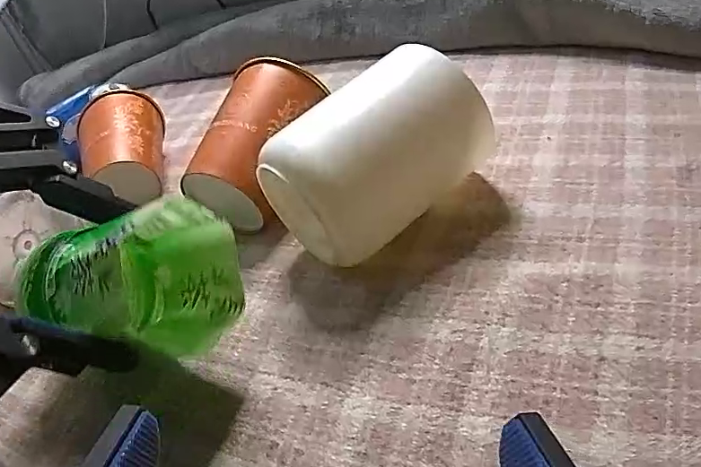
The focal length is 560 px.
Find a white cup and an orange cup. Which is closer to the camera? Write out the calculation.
White cup: at (354, 169), depth ≈ 22.1 cm
Orange cup: at (119, 129), depth ≈ 35.3 cm
Compare the depths: 22.1 < 35.3
Closer to the camera: white cup
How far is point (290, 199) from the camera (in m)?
0.238
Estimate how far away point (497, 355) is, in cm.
20.3
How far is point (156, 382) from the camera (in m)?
0.251
